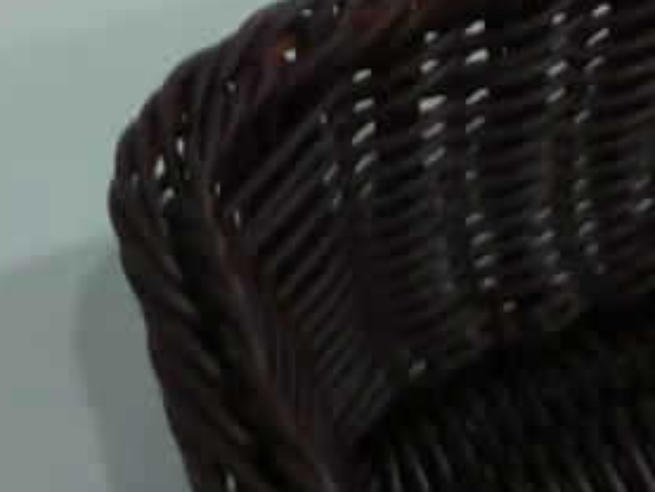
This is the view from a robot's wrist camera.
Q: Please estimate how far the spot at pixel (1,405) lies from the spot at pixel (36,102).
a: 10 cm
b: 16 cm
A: a
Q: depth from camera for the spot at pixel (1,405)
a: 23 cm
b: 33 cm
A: b
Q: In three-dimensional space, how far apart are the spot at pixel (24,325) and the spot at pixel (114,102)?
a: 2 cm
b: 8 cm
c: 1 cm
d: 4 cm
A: b
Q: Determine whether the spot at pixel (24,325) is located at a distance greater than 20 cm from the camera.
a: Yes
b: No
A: a
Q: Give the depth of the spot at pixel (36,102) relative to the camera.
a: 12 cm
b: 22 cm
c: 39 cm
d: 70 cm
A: c
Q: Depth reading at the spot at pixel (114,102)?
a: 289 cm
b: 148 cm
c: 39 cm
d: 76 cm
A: c
